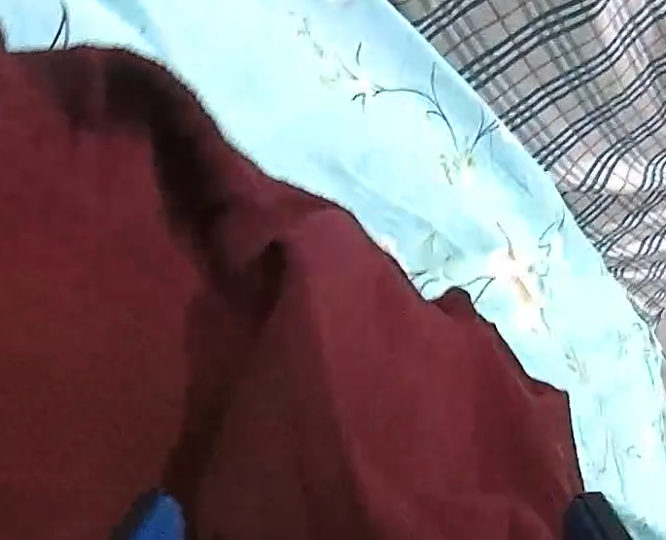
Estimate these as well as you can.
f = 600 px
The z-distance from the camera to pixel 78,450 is 144 mm.
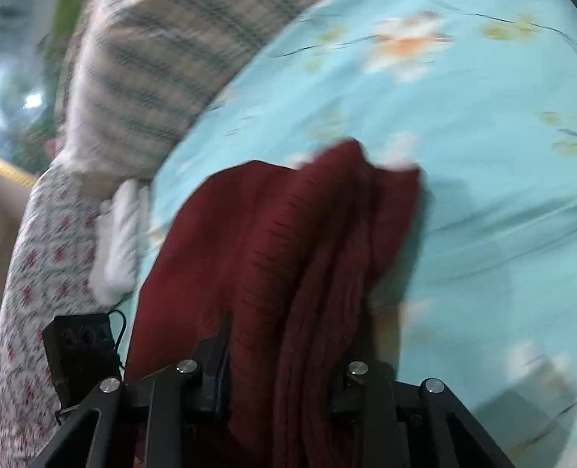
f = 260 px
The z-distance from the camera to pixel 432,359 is 100 mm.
